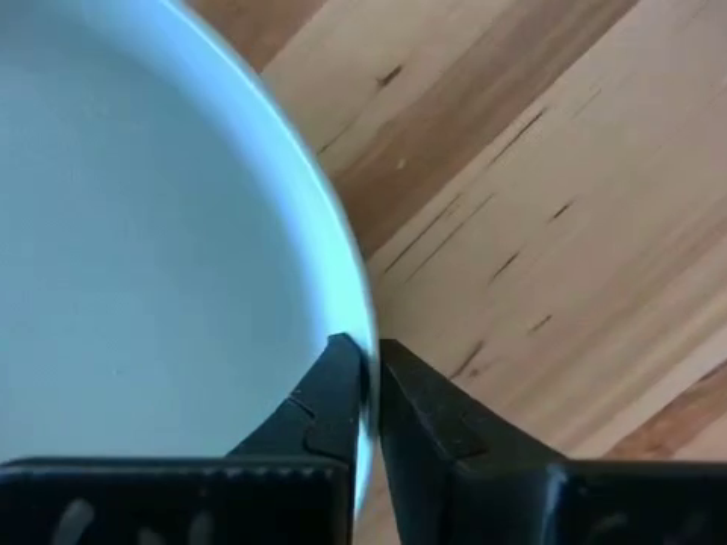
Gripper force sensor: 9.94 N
Q1. How far away does the surface at 127,65 sit from the point where this was shot? Answer in a sentence.
A1. I'd say 93 millimeters.

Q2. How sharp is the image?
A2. Somewhat soft and blurry

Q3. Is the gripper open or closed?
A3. Nearly closed, pinching a rim

Q4. So which is further, the surface at 502,330 or the pale mint plate at pixel 52,227? Tell me briefly.
A4. The surface at 502,330.

Q5. Tell me how far it is between the surface at 630,191 and the tabletop at pixel 567,180. Tell me briefly.
A5. 16 millimeters

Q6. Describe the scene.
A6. A black two-fingered gripper holds the rim of a smooth, pale blue-green plate or similar dish. Beneath it is a wooden surface made of light and darker brown strips with dark streaks in the grain.

Q7. Find the depth of the surface at 630,191. Tell me briefly.
A7. Somewhere near 117 millimeters.

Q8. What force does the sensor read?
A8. The gripper force sensor reads 9.94 N.

